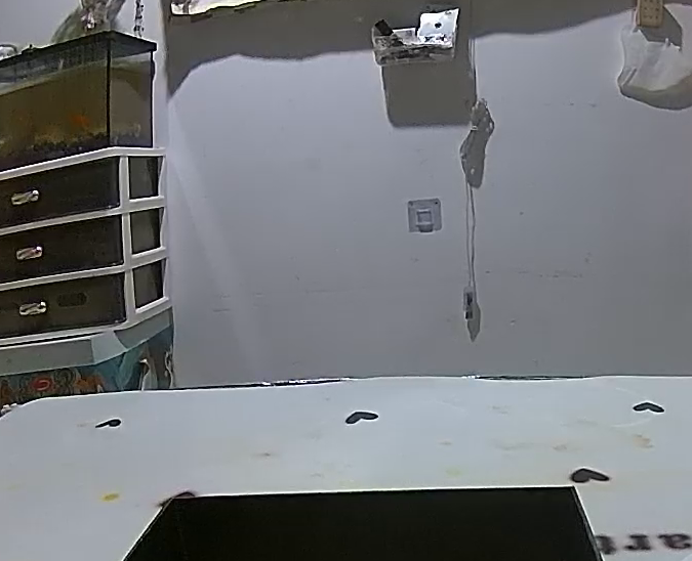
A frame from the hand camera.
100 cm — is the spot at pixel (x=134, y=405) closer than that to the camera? yes
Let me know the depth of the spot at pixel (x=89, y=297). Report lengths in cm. around 122 cm
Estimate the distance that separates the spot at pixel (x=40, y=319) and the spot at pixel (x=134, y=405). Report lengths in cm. around 55 cm
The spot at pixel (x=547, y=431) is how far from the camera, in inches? around 24 in
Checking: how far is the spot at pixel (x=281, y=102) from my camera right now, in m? around 1.36 m
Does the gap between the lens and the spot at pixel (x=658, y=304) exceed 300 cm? no
